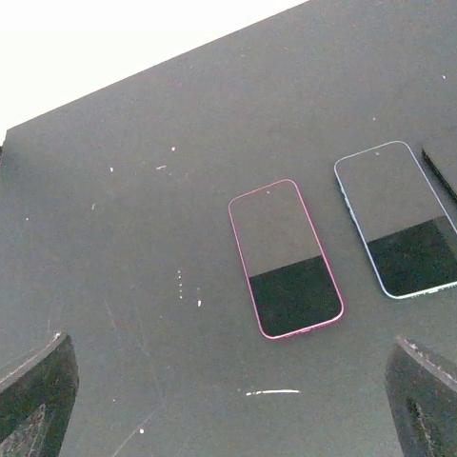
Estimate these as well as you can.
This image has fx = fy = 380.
What left-right shift would put the TCP in line with the phone located at (296, 297)? Answer: right 0.054 m
If I'm looking through this camera, how far away is the phone located at (296, 297)? Answer: 0.318 m
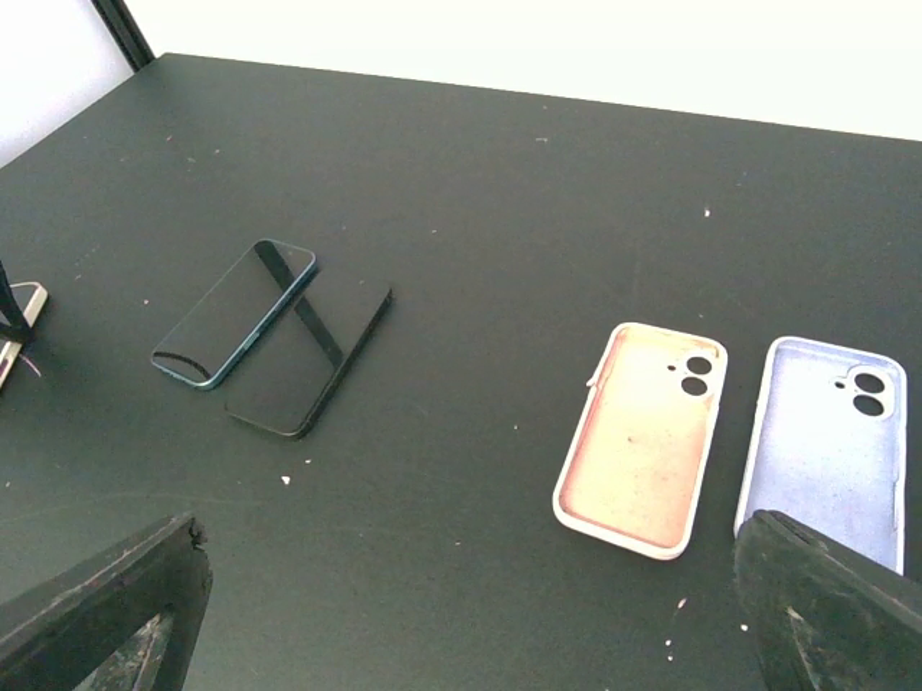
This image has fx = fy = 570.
What left-right shift would put the TCP in line with the black phone located at (283, 387)? Answer: left 0.132 m
If I'm looking through this camera, how far away is the black phone located at (283, 387)? Answer: 0.406 m
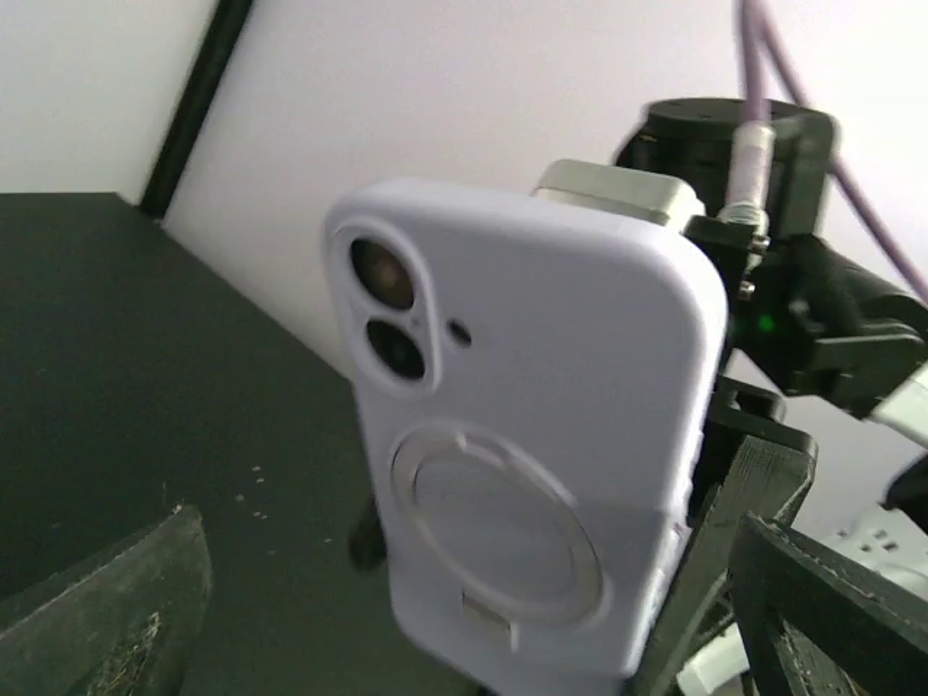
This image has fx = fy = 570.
What left-right shift would put the TCP in line with the phone case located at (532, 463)? Answer: right 0.012 m
If I'm looking through this camera, how far away is the phone case? Answer: 0.108 m
